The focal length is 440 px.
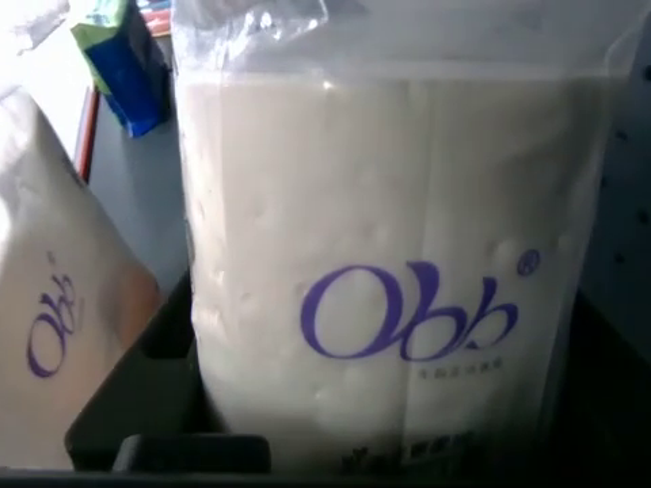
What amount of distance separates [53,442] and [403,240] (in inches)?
5.87

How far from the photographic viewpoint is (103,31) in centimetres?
40.5

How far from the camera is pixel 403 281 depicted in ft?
0.203

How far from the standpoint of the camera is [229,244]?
0.208ft

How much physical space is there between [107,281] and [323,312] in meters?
0.162

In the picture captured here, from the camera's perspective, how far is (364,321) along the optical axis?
0.064 meters

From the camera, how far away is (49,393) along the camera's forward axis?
0.141 m

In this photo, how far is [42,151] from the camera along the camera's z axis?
167 millimetres

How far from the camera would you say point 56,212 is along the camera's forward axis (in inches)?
6.38

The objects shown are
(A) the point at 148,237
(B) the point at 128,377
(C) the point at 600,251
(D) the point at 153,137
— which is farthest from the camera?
(D) the point at 153,137

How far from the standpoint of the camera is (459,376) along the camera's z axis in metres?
0.069

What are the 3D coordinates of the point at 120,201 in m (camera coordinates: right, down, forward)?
(-0.181, -0.037, 0.392)

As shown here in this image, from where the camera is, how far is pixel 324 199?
0.190ft

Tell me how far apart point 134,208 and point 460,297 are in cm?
37.1

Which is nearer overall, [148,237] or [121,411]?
[121,411]

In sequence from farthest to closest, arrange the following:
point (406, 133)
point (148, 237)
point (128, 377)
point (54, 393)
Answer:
point (148, 237) → point (54, 393) → point (128, 377) → point (406, 133)

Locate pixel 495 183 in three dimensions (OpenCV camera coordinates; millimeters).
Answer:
(22, -8, 58)

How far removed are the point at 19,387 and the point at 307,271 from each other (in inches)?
4.61

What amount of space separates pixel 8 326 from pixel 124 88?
1.247 feet

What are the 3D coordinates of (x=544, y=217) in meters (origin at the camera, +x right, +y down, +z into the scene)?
(0.031, -0.004, 0.062)

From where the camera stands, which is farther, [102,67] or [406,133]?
[102,67]

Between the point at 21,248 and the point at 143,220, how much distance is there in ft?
0.804

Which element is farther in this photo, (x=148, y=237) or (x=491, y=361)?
(x=148, y=237)
